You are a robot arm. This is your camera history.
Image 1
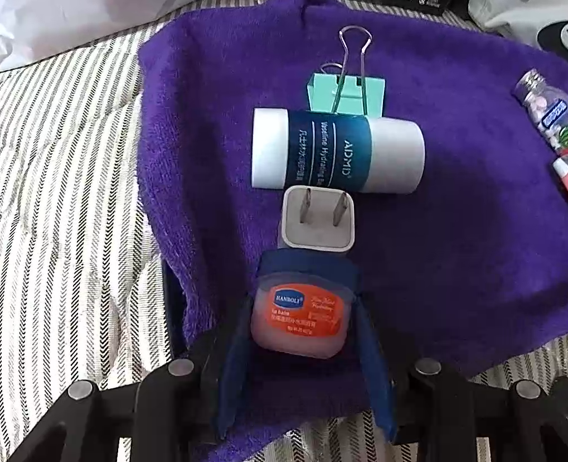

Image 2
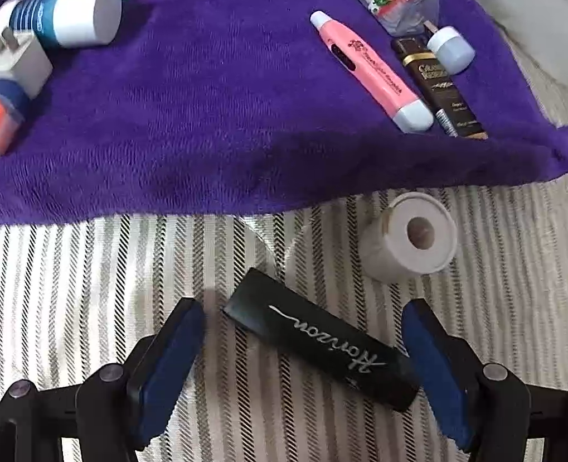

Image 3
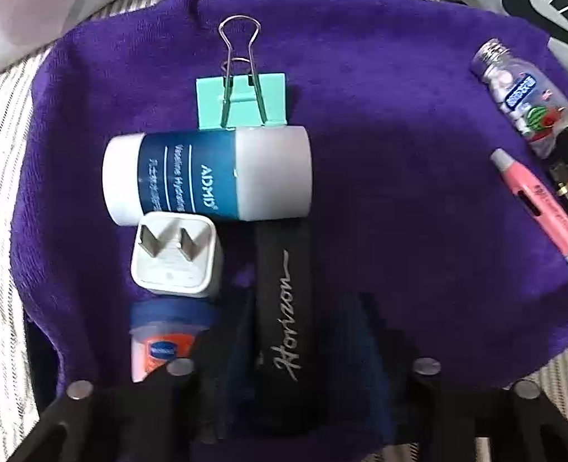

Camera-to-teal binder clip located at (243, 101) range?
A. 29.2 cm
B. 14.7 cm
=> B
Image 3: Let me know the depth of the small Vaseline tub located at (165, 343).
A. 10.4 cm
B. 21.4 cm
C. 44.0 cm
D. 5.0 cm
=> A
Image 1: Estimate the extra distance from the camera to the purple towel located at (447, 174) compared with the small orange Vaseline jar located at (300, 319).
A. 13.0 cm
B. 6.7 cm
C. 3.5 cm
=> B
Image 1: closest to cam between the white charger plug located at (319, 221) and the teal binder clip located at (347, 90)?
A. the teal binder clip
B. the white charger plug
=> B
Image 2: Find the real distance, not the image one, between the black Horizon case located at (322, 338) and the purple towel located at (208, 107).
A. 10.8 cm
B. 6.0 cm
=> A
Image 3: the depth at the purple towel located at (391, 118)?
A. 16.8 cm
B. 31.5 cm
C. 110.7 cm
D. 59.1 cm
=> A
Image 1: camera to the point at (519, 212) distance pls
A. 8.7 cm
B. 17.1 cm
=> B
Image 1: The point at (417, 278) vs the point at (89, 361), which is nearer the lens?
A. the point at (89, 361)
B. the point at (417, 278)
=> A
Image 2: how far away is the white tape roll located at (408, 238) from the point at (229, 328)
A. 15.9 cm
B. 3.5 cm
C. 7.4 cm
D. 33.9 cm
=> C
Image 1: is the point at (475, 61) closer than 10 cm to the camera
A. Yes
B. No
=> B
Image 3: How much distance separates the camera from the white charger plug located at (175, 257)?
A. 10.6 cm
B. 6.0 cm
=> A
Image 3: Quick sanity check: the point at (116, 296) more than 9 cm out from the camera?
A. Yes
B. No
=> A
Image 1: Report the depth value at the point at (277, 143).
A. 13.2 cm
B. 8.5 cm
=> A
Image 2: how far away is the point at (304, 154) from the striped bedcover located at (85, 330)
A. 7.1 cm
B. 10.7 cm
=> B
